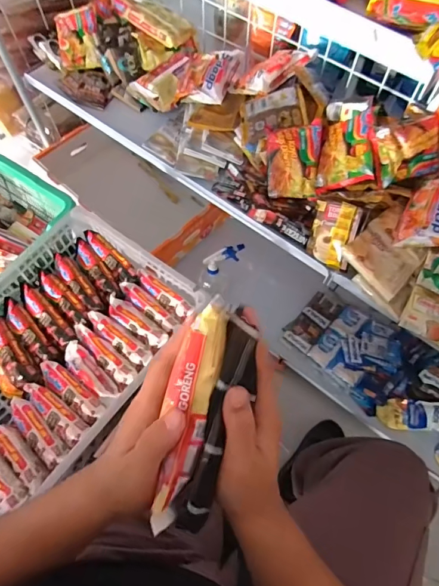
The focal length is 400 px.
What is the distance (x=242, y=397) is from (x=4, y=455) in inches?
18.93

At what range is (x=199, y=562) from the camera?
46.5cm

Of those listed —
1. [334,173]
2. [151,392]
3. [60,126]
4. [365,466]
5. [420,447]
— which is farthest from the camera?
[60,126]

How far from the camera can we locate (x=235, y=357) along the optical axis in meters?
0.27

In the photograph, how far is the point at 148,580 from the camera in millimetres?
406

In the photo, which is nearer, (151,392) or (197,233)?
(151,392)

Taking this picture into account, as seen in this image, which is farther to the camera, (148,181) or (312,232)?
(148,181)

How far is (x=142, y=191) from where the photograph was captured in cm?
128.3

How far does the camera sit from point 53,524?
0.29m

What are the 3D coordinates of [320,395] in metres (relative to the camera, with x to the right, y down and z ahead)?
(0.269, 0.272, 1.051)

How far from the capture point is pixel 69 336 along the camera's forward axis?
0.67 m

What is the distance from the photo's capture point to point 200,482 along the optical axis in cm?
27.3

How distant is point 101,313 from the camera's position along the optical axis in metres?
0.67

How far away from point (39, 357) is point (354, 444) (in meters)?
0.55

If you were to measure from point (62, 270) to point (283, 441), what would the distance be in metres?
0.73

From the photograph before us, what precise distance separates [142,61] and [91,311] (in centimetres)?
58.2

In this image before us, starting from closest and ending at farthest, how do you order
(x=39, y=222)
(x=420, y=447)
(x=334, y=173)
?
1. (x=334, y=173)
2. (x=39, y=222)
3. (x=420, y=447)

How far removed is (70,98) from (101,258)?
18.22 inches

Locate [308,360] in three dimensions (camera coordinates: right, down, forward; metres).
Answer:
(0.234, 0.176, 1.040)

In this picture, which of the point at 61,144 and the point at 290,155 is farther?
the point at 61,144

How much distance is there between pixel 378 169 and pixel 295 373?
23.42 inches

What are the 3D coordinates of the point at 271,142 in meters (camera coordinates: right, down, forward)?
(0.095, -0.273, 0.718)

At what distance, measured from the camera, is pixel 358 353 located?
1.00 meters
